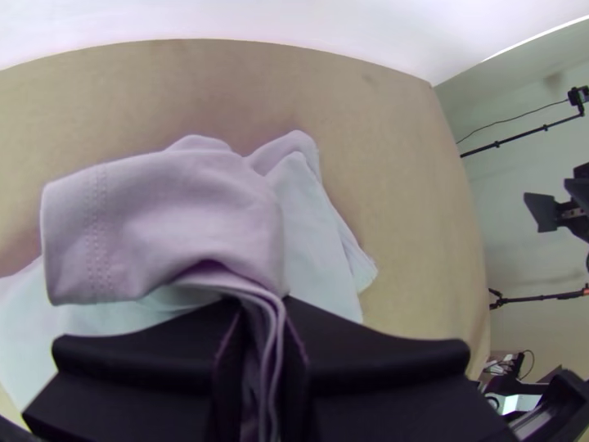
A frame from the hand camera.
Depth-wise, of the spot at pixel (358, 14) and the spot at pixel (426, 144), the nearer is the spot at pixel (358, 14).
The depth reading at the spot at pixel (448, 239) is 47 cm.
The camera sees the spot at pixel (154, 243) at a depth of 8 cm.
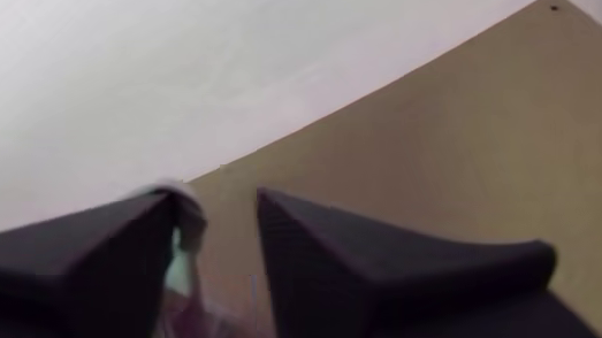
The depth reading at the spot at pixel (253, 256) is 27 cm.
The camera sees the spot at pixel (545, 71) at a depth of 25 cm.
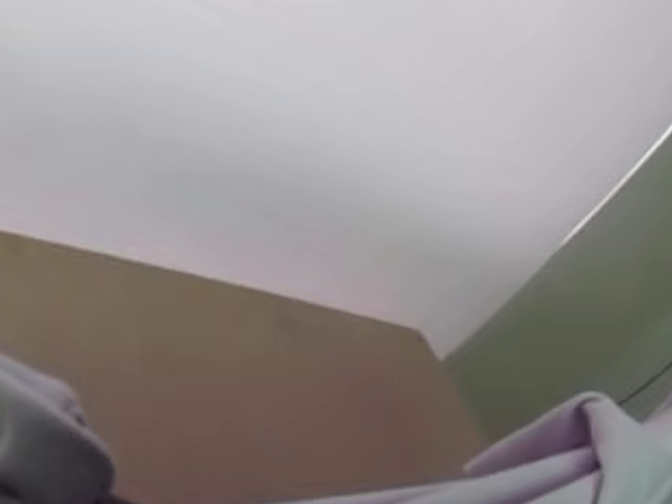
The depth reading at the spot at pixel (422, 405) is 85 cm.
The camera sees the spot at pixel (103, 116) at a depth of 53 cm.
